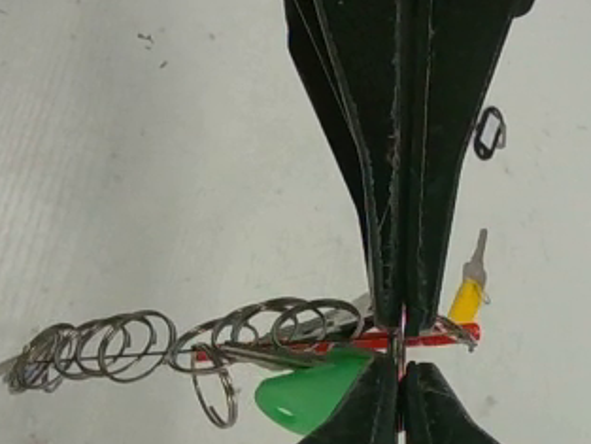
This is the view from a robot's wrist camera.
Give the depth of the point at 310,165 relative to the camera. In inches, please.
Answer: 19.1 in, roughly.
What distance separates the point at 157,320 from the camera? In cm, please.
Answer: I'd say 40.6 cm.
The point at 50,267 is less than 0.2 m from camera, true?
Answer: No
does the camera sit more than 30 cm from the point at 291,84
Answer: Yes
